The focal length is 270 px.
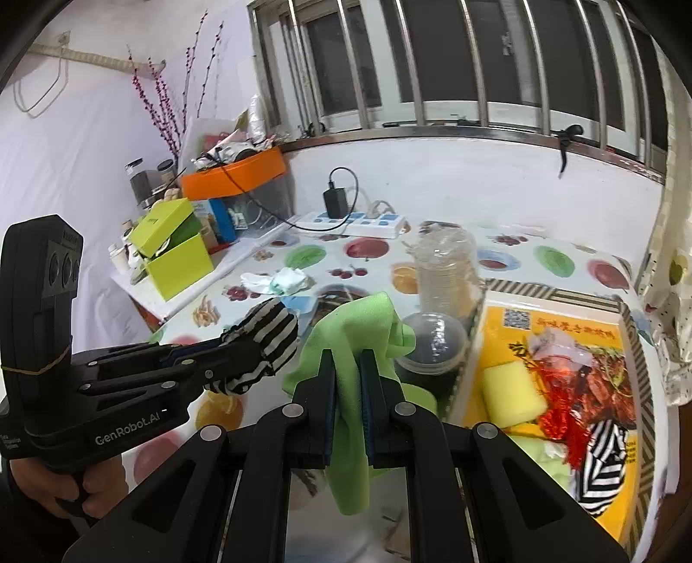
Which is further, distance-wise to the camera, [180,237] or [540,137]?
[180,237]

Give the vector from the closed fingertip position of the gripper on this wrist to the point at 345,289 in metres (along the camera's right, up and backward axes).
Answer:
(0.000, 0.038, -0.279)

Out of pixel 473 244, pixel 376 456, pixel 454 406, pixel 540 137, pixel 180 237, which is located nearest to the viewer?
pixel 376 456

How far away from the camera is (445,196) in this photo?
541 millimetres

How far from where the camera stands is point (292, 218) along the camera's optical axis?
77.0 centimetres

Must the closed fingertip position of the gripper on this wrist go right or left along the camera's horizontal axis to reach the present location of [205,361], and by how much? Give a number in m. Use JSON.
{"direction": "left", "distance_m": 0.076}

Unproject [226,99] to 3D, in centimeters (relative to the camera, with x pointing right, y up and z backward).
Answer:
(-38.1, 61.7, -63.4)

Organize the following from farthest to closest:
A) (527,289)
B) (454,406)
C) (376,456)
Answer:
(527,289) → (454,406) → (376,456)

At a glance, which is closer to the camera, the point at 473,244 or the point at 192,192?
the point at 473,244

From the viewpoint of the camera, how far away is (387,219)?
21.70 inches

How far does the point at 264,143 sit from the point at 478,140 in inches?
20.31

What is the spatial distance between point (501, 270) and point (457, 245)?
21.2cm

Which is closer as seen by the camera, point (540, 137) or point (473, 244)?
point (473, 244)

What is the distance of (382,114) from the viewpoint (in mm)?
565

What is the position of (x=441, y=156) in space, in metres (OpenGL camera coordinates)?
(0.210, 0.288, -0.494)

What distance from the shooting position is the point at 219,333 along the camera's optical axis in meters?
0.37

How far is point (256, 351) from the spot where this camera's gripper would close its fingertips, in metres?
0.06

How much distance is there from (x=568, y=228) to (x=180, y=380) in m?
0.67

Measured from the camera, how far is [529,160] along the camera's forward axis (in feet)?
1.29

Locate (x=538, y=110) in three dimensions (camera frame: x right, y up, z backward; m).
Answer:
(0.430, 0.399, -0.364)

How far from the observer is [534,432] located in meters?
0.16

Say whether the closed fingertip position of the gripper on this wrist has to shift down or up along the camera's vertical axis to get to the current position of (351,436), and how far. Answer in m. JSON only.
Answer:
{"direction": "down", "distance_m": 0.026}

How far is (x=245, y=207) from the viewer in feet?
2.12

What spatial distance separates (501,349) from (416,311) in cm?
12.5

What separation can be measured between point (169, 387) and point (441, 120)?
642mm

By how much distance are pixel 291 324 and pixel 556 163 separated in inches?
22.54

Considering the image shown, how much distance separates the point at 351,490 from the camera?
10.0 centimetres
